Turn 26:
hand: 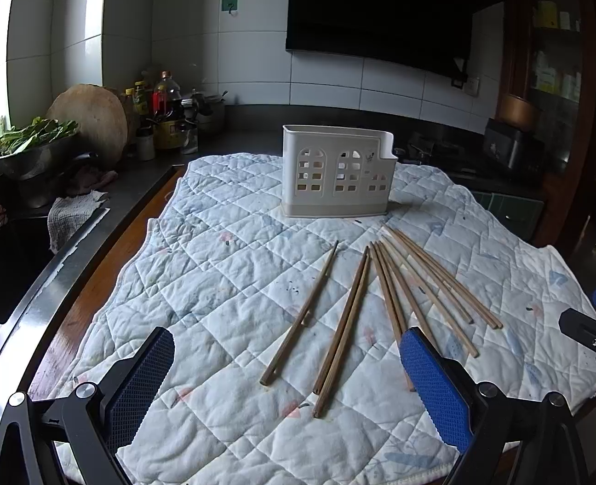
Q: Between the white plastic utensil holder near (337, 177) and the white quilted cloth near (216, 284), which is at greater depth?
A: The white plastic utensil holder, it's more distant.
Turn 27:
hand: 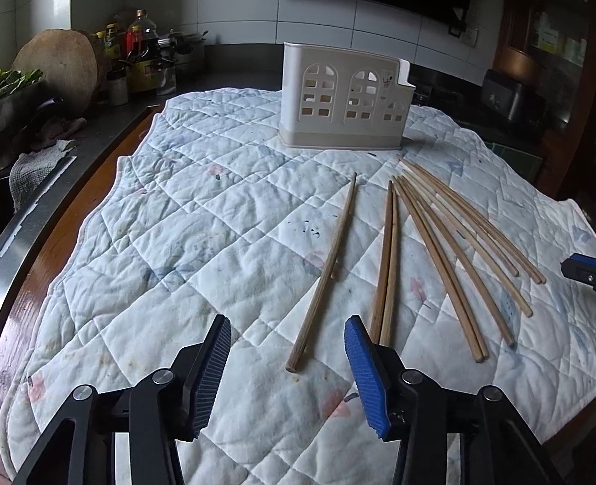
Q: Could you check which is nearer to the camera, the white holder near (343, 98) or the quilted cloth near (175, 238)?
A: the quilted cloth
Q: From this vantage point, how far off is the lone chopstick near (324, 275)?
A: About 0.207 meters.
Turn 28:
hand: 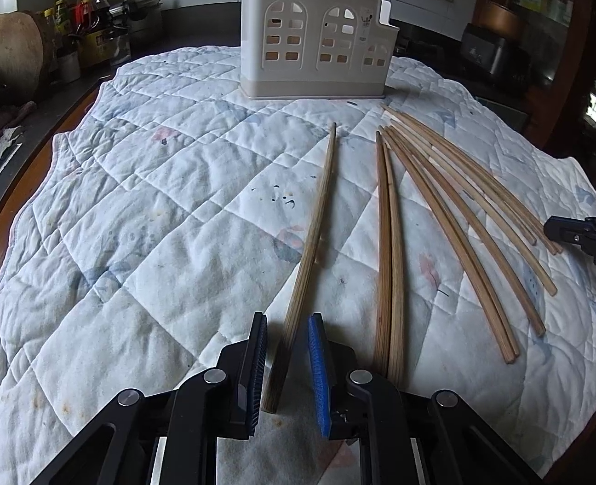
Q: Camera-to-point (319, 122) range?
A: 0.262 meters, roughly.
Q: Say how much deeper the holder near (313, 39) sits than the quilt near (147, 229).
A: It's 0.093 meters deeper.
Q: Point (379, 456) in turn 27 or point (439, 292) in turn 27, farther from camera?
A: Point (439, 292) in turn 27 is deeper.
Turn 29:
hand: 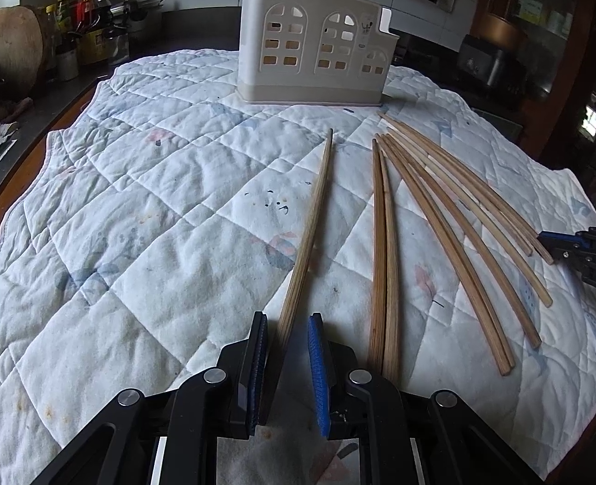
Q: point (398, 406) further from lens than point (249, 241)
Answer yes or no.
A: no
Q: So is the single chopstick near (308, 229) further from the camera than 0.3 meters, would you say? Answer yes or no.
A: no
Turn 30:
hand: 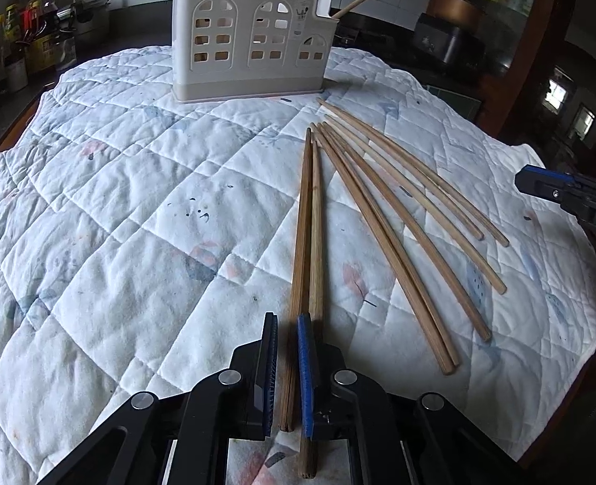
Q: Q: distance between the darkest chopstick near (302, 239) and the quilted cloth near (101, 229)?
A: Just about 0.127 meters.
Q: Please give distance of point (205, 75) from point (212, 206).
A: Approximately 0.178 meters.
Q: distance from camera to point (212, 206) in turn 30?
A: It's 0.174 meters away.
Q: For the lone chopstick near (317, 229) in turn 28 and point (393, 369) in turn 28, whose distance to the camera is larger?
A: That's the lone chopstick near (317, 229) in turn 28.
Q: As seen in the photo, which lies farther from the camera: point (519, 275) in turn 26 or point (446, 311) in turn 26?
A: It would be point (519, 275) in turn 26.
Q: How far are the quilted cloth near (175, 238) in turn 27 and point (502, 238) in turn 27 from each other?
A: My estimate is 0.344 meters.
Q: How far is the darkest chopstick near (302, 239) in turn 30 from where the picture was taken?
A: It's 0.166 meters away.
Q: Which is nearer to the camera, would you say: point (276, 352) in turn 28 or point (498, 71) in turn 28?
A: It looks like point (276, 352) in turn 28 is nearer.
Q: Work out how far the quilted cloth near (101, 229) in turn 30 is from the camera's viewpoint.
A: 0.148 meters, roughly.
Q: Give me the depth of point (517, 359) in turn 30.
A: Maybe 0.137 meters.
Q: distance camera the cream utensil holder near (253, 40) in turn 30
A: About 0.242 meters from the camera.
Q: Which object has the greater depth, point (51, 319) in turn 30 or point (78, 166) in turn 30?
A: I'd go with point (78, 166) in turn 30.
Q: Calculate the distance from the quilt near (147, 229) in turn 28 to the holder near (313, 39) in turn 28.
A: It comes to 0.255 meters.
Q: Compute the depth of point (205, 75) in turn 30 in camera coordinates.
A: The camera is 0.253 meters from point (205, 75) in turn 30.
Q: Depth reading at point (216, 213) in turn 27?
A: It's about 0.258 meters away.
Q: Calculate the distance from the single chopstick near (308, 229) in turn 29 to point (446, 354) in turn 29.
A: I'd say 0.104 meters.
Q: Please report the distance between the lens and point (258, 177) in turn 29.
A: Depth: 0.198 meters.
